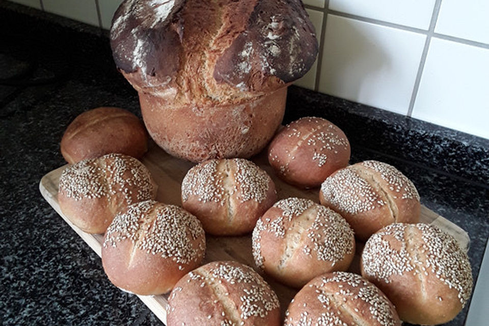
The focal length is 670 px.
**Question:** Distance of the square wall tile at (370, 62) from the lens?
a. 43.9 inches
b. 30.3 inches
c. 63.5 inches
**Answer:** b

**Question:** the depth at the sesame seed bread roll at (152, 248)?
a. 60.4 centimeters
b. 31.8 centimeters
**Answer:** a

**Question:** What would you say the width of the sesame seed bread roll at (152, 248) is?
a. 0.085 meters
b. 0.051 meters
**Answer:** a

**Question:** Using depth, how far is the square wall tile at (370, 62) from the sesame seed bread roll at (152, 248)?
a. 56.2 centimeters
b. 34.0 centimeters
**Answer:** b

